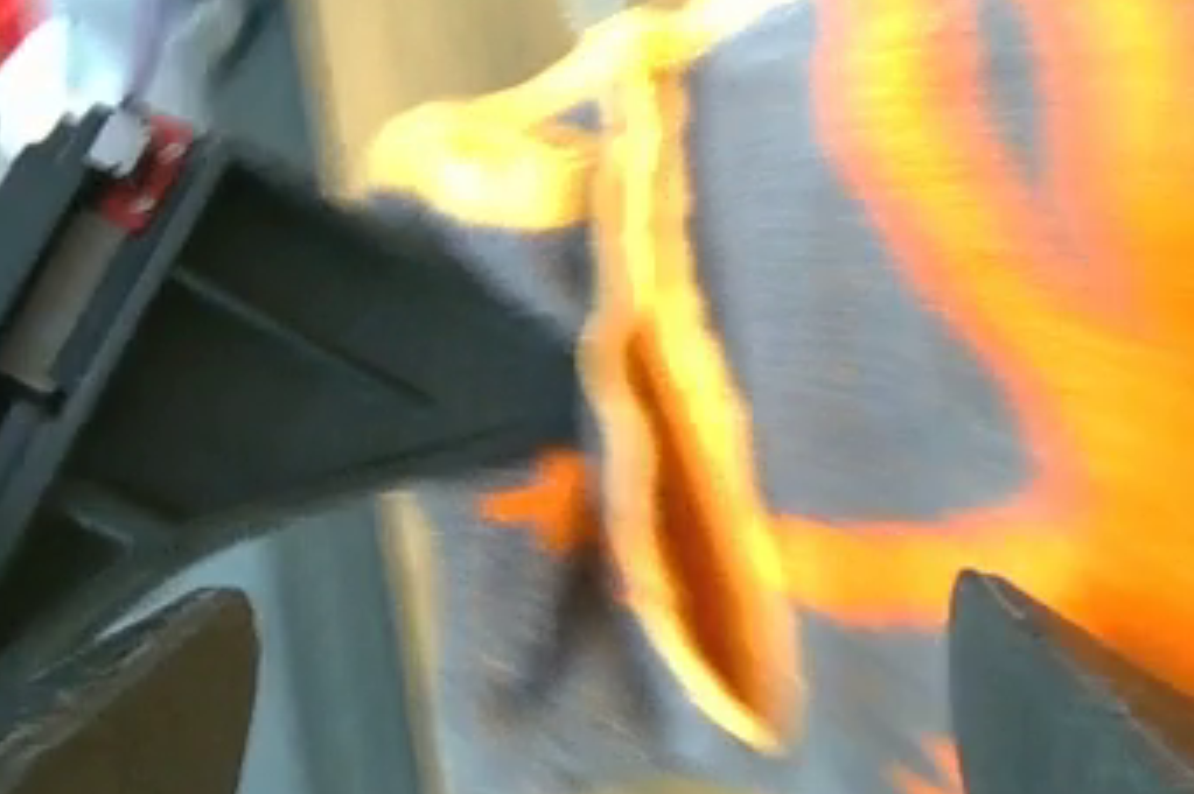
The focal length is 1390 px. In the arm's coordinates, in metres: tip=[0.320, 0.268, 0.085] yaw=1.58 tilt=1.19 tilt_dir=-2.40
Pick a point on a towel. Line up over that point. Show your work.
Towel: at (1188, 211)
Going straight down, the gripper lands at: (964, 558)
Error right in the picture ≈ 0.033 m
Error up in the picture ≈ 0.042 m
Picture right, in the arm's axes = (cos(yaw), sin(yaw)) = (cos(1.58), sin(1.58)) = (-0.009, 1.000)
Picture up, in the arm's axes = (-sin(yaw), cos(yaw)) = (-1.000, -0.009)
Move = error right × picture right + error up × picture up = 0.033 × (-0.009, 1.000) + 0.042 × (-1.000, -0.009) = (-0.042, 0.033) m
New position = tip + move = (0.320, 0.268) + (-0.042, 0.033) = (0.278, 0.301) m
Length of the move = √((-0.042)² + 0.033²) = 0.053 m
Already lined up (within 0.02 m)? 0.053 ≥ 0.02, so no
